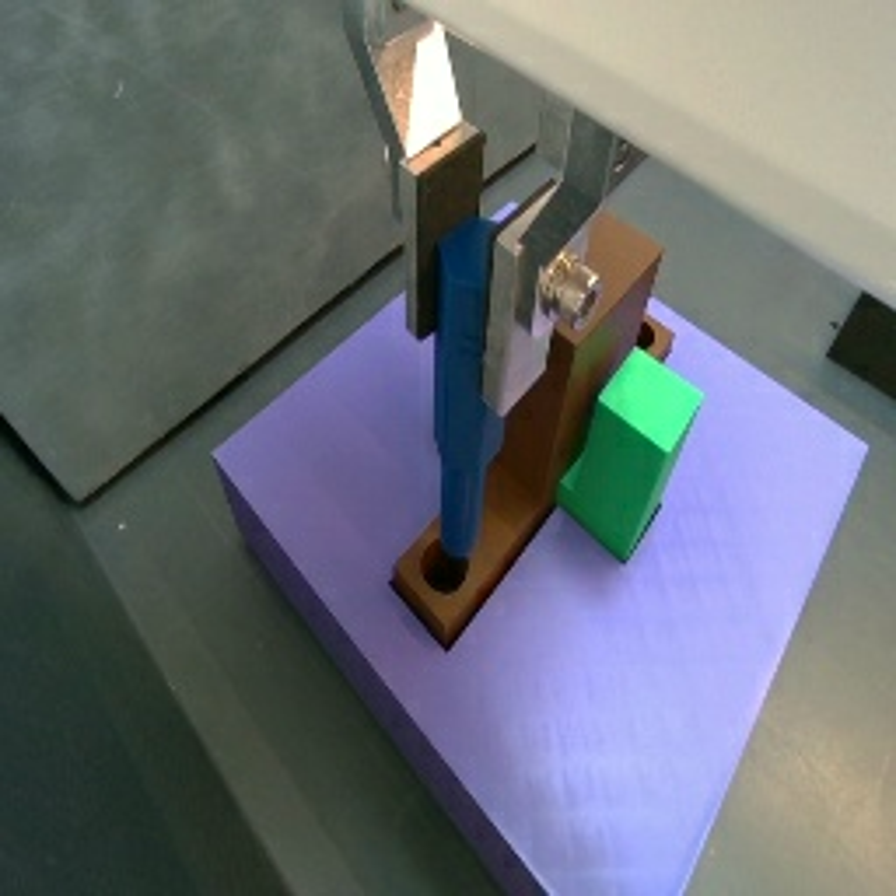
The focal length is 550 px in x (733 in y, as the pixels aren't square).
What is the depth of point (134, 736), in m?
0.205
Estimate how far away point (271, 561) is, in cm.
27.0
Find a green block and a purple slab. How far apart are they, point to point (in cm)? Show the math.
Green block: pixel (642, 418), depth ≈ 20.2 cm
Purple slab: pixel (589, 729), depth ≈ 20.1 cm
Difference in the image plane ≈ 8.8 cm
Depth difference = 20.2 - 20.1 = 0.1 cm
Straight-line distance = √(difference in the image plane² + depth difference²) = √(8.8² + 0.1²) = 8.8 cm
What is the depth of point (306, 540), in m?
0.238
